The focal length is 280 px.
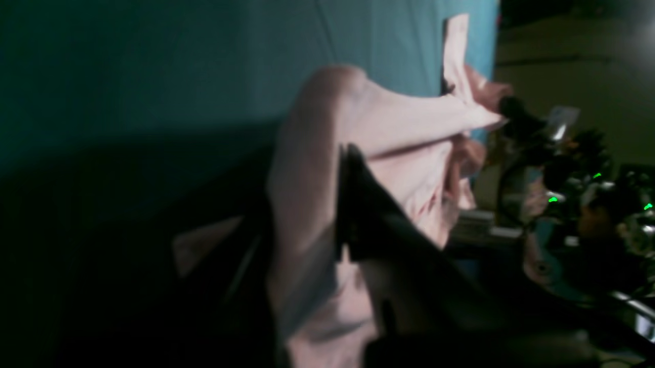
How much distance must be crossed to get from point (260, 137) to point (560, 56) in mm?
1979

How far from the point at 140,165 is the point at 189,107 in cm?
2.8

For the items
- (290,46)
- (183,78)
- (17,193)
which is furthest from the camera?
(290,46)

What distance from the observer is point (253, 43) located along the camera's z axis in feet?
0.412

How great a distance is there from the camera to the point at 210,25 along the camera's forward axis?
108 millimetres

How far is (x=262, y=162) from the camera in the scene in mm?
139

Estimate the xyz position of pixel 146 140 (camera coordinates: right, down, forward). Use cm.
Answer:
(-6.4, -1.6, 9.5)

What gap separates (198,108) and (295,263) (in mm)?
73

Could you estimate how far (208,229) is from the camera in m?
0.115

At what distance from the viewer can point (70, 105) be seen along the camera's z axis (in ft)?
0.257

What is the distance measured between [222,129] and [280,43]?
0.181 feet

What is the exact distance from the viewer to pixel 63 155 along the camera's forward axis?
0.078 m

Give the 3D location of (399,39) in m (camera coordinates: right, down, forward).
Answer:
(0.061, -0.135, 0.253)

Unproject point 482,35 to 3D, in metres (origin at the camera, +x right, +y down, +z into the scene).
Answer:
(0.324, -0.329, 0.598)

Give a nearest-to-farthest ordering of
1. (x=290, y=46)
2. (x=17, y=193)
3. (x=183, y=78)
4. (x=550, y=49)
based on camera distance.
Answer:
(x=17, y=193)
(x=183, y=78)
(x=290, y=46)
(x=550, y=49)

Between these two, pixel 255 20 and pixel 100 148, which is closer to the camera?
pixel 100 148

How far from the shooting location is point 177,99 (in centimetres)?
10.2

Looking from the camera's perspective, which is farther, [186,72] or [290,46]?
[290,46]

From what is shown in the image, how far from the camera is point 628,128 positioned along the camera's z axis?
143.2cm

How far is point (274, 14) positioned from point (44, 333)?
14.8 centimetres

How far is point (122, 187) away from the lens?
0.091 meters

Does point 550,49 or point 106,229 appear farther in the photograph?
point 550,49
